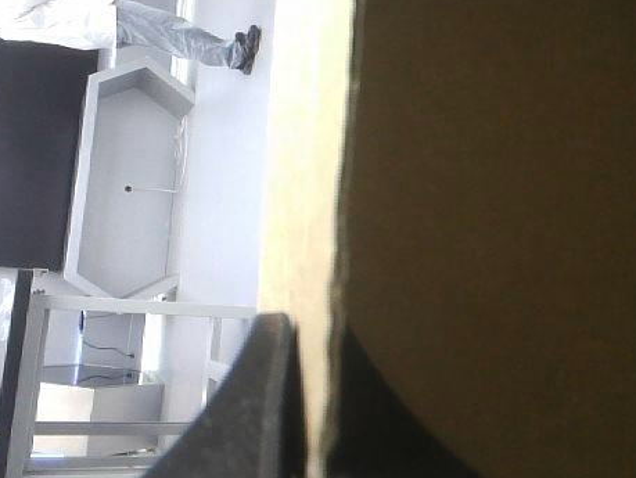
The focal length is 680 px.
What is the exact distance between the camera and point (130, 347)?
552.9 cm

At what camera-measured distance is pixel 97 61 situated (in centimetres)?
442.8

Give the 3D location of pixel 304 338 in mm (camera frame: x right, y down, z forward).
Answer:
(-2, 15, 105)

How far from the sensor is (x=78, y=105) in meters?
4.376

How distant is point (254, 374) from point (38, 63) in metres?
4.656

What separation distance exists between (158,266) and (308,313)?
4.768 meters

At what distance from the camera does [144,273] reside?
4703 mm

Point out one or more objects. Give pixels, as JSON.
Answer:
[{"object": "board", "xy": [552, 161]}]

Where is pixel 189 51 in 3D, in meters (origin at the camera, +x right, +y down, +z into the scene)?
(-0.695, -1.010, 3.608)

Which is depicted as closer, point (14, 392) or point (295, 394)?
point (295, 394)

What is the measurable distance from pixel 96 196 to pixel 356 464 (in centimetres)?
473.6

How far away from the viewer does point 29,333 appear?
2.158 metres

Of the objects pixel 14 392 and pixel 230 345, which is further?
pixel 230 345

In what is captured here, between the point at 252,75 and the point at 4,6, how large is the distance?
1.233 metres

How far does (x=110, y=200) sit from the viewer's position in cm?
459.9

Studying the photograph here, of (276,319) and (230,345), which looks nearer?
(276,319)

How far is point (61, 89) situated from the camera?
4327 millimetres

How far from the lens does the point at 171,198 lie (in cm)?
477.0
